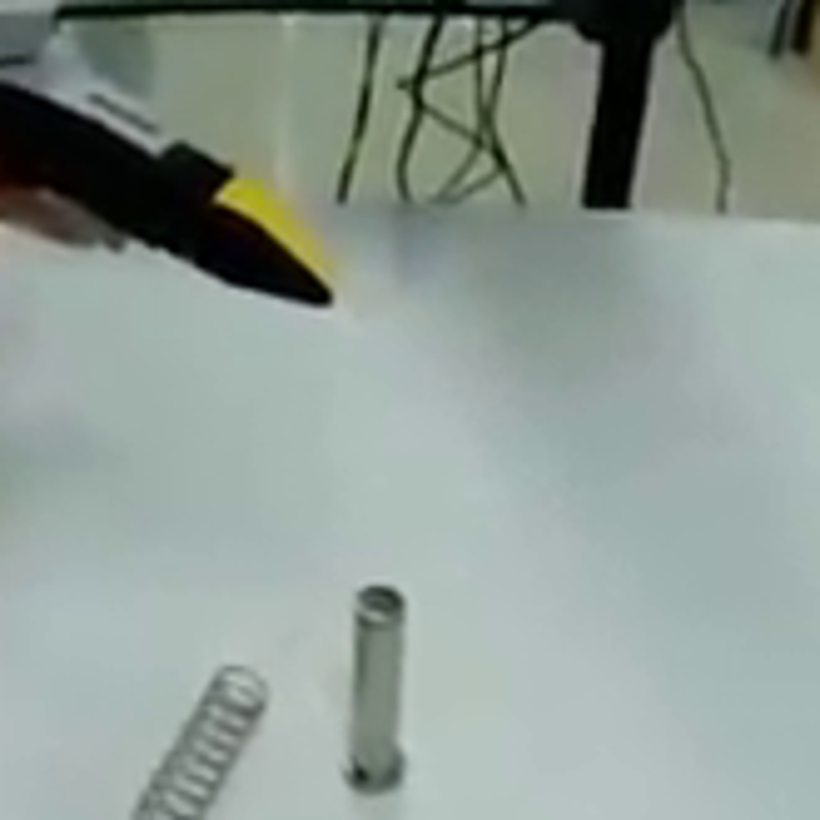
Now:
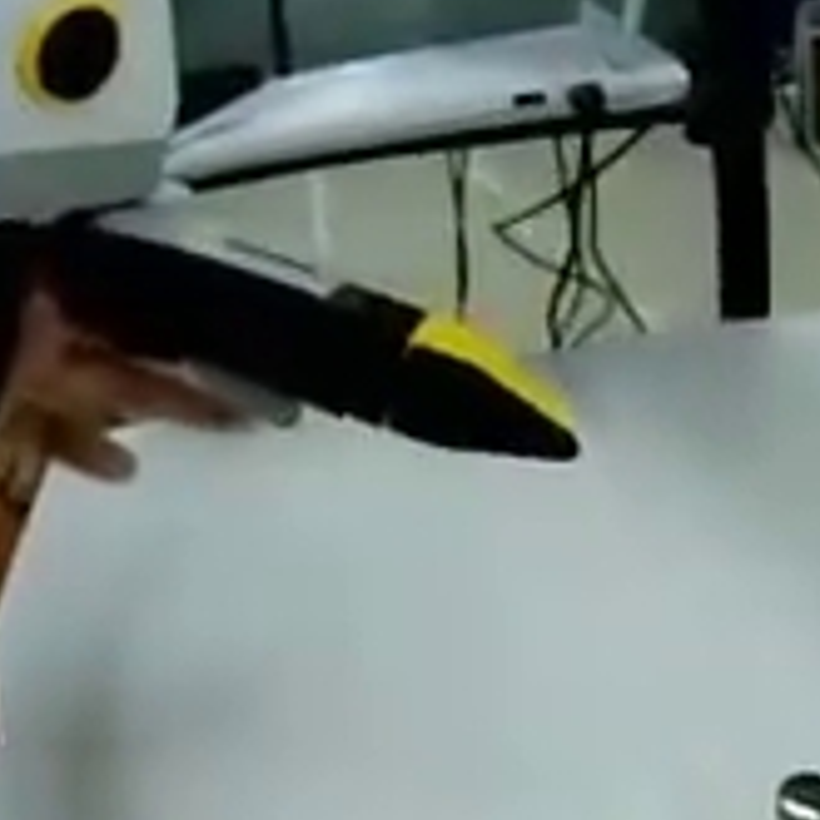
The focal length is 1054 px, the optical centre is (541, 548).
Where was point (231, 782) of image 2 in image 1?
[11, 537]
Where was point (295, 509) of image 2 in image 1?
[131, 314]
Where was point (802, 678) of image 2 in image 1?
[522, 542]
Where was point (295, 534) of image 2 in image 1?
[125, 336]
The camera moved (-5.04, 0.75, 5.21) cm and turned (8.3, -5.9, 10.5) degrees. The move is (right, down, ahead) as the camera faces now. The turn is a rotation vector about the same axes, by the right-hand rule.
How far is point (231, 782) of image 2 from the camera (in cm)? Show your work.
Match in image 1: (11, 537)
Lens distortion: too large to triangulate
Depth by eye ≈ 28.0 cm
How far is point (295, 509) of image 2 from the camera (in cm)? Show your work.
Match in image 1: (131, 314)
Lens distortion: too large to triangulate
Depth by eye ≈ 42.8 cm
